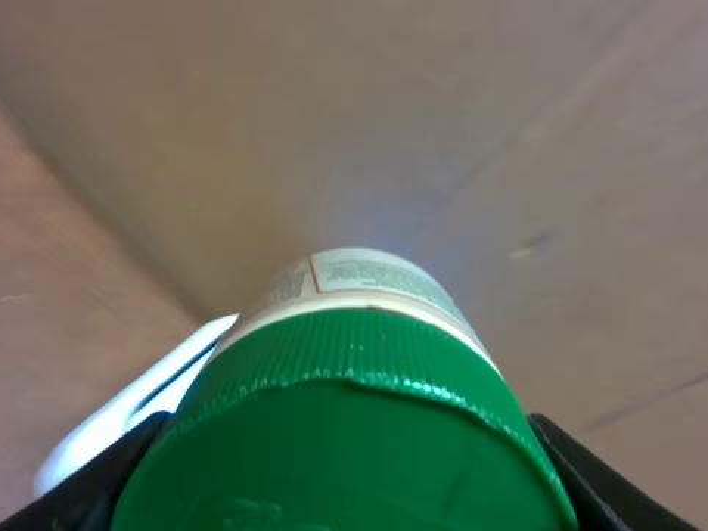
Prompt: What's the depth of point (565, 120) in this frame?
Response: 20.7cm

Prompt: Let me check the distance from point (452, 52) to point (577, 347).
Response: 16.3cm

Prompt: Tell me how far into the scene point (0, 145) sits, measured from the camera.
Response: 36.0cm

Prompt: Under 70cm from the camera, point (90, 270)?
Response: Yep

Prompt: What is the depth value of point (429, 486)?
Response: 6.8cm

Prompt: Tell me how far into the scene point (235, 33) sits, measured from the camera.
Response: 27.0cm

